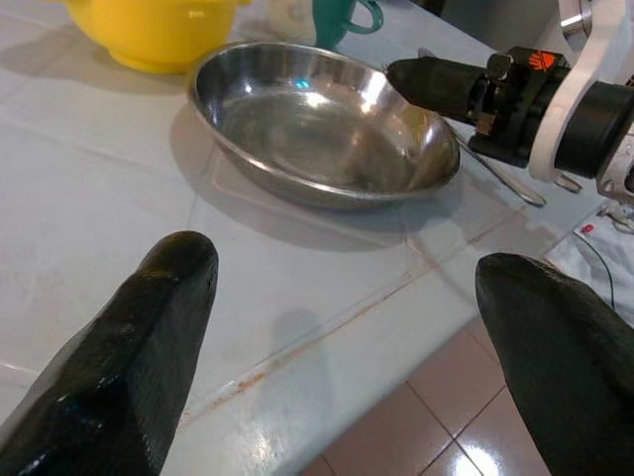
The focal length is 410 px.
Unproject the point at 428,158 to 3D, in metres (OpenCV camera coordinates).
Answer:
(0.071, -0.052, 0.264)

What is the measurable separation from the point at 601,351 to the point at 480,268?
3.8 centimetres

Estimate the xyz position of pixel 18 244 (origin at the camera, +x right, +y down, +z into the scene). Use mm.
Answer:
(-119, 3, 159)

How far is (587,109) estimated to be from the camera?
0.19 meters

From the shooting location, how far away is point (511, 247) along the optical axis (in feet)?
0.81

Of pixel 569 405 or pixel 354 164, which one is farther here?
pixel 354 164

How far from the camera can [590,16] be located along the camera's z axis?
19.5cm

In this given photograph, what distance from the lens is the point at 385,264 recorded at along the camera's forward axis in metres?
0.21

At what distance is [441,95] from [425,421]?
829 millimetres

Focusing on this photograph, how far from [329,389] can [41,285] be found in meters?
0.12

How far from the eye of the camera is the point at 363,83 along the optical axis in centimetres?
29.4

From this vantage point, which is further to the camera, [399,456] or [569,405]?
[399,456]

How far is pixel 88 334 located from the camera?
61mm

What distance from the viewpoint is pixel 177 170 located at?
0.21 meters

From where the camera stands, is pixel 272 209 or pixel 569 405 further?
pixel 272 209

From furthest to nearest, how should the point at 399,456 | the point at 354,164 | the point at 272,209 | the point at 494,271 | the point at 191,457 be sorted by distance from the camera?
the point at 399,456, the point at 354,164, the point at 272,209, the point at 191,457, the point at 494,271

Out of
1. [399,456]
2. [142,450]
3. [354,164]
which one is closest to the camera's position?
[142,450]

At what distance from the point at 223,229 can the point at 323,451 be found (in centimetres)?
10.6

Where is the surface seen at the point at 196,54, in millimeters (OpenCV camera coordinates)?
(-78, -117, 257)

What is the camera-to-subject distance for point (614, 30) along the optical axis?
0.18 metres

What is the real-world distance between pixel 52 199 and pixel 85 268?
0.04 metres

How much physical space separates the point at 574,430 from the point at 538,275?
29mm

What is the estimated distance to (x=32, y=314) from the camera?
142mm
